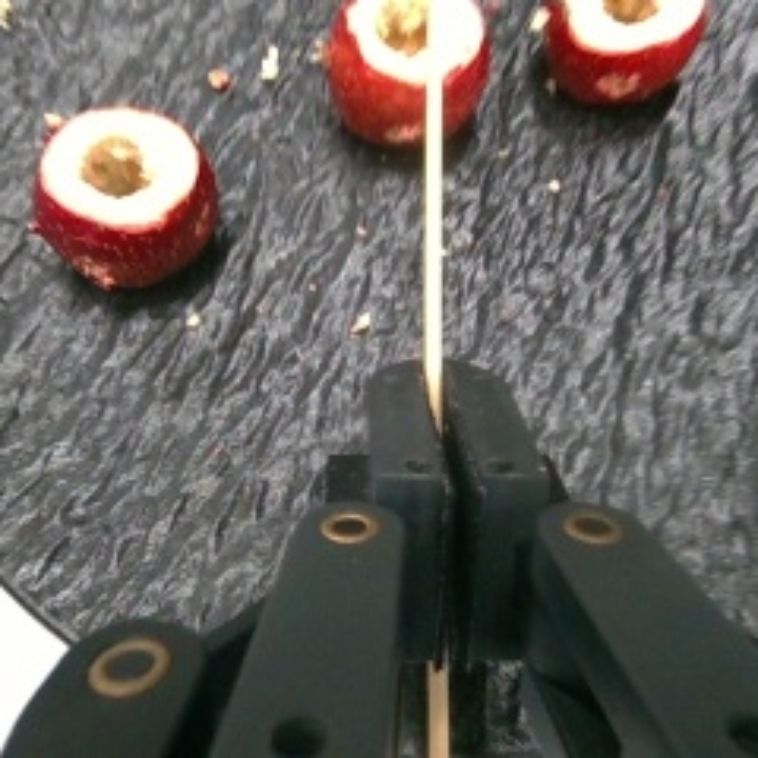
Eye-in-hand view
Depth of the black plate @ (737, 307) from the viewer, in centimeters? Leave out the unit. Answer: 12.5
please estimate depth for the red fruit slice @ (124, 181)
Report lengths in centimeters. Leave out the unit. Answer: 12.2
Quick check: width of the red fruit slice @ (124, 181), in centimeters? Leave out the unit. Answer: 3.0
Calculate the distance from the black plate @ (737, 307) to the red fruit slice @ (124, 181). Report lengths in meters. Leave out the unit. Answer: 0.113
